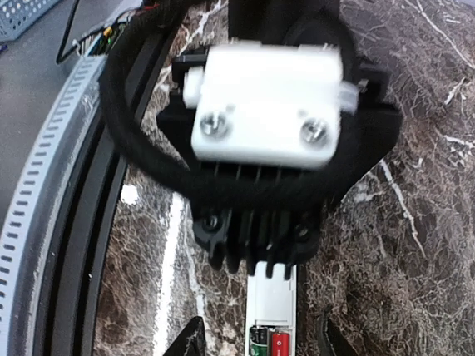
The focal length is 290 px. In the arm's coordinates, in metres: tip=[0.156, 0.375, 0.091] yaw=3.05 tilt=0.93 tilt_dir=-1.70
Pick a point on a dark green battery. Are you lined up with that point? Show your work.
Dark green battery: at (258, 333)
Spot straight below the gripper: (255, 327)
Gap right in the image ≈ 0.001 m
Gap up in the image ≈ -0.004 m
Image right, in the arm's axes = (cos(yaw), sin(yaw)) = (cos(3.05), sin(3.05)) = (-0.996, 0.091)
Image up, in the arm's axes = (-sin(yaw), cos(yaw)) = (-0.091, -0.996)
Move = gap right × image right + gap up × image up = 0.001 × (-0.996, 0.091) + (-0.004) × (-0.091, -0.996) = (-0.001, 0.004) m
Target = tip + move = (0.156, 0.375) + (-0.001, 0.004) = (0.155, 0.379) m
Length of the move = √((-0.001)² + 0.004²) = 0.004 m
Lined up (within 0.02 m)? 0.004 < 0.02, so yes
